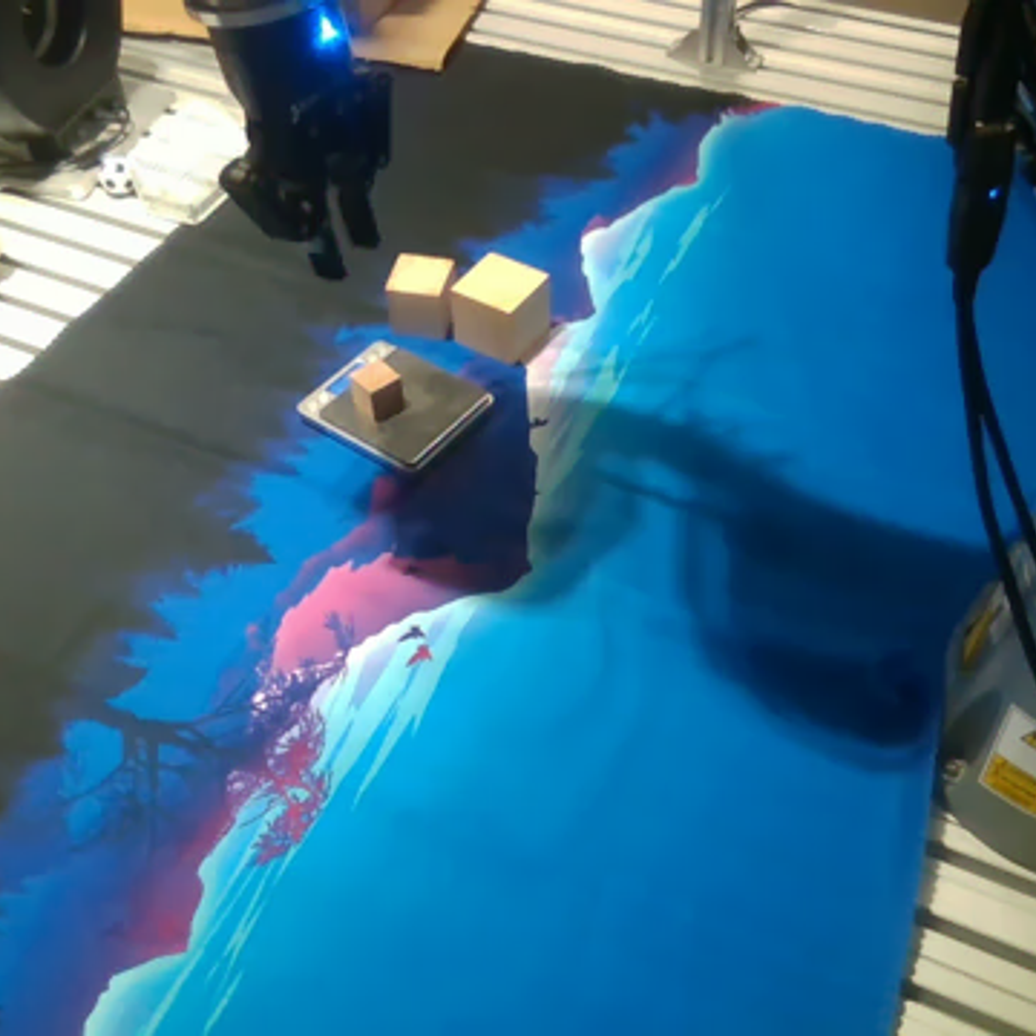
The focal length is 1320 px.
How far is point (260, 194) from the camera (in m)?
0.748
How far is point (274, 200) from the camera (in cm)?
75.8
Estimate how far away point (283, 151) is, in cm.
75.5
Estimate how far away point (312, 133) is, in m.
0.758
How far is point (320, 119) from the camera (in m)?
0.773
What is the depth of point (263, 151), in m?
0.751
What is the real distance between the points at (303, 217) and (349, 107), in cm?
6.9
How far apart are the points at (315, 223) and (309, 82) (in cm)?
9.2
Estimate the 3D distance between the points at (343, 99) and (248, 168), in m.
0.075
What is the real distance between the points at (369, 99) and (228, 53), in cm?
10.9
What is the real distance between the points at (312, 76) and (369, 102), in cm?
9.0
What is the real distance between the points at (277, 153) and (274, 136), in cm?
1.1
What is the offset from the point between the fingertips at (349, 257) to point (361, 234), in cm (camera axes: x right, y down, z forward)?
0.7, -1.6, 0.4
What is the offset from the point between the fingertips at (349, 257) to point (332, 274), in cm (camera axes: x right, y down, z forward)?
-0.9, 1.4, -1.7
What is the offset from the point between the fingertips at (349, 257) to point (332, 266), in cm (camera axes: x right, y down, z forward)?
-0.8, 1.0, -2.3
